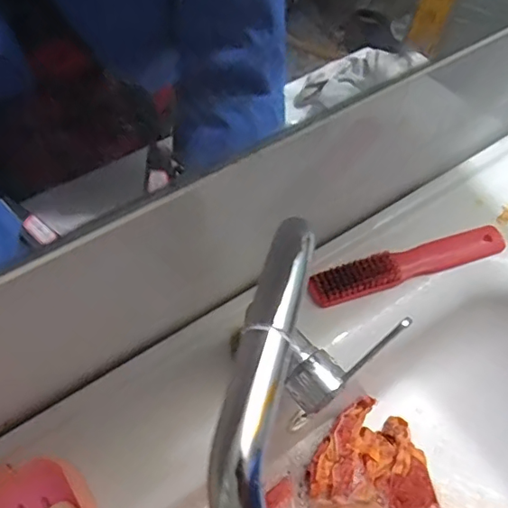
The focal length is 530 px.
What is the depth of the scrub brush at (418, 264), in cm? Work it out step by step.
Edge pixels: (308, 294), (500, 233)
Physical size across the line of sight ≈ 19.9 cm
Size in the image = √((500 − 308)² + (294 − 233)²) = 201 px
Depth = focal length × physical size / size in the image = 530 × 19.9 / 201 = 52.5 cm
